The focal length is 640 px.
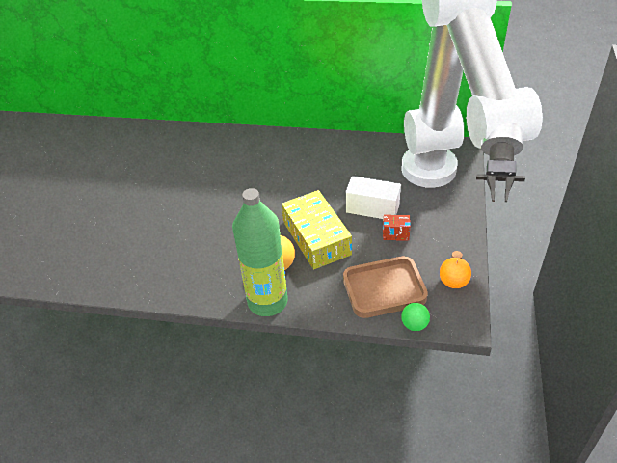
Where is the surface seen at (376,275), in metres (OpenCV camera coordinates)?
(0.150, 0.097, 1.408)

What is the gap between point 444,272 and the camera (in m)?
1.345

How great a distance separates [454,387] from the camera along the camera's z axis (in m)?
1.939

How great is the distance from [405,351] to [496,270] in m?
0.478

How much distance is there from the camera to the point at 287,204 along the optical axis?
1.494 meters

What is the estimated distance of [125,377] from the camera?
2.023 meters

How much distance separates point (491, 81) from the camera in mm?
1245

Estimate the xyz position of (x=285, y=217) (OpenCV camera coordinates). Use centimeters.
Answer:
(-5.3, -3.3, 150.4)

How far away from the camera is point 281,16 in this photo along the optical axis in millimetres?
1568

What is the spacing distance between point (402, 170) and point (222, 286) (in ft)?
1.838

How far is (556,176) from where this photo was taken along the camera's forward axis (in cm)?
257.3

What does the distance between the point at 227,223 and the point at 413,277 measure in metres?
0.469

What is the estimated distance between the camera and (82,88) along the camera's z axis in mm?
1828

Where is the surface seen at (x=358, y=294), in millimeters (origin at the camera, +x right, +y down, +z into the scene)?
(107, 136, 1373)

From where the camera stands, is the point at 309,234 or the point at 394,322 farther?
the point at 309,234

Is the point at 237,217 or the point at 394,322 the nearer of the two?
the point at 237,217

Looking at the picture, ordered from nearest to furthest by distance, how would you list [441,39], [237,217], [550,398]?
[237,217], [441,39], [550,398]

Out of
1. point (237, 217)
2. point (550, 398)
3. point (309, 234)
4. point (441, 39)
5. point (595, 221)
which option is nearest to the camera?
point (237, 217)

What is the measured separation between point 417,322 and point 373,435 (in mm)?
709

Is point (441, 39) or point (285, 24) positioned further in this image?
point (285, 24)

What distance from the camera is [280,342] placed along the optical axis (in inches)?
82.04

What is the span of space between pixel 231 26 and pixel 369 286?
2.458 feet

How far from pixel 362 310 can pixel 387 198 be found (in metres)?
0.298
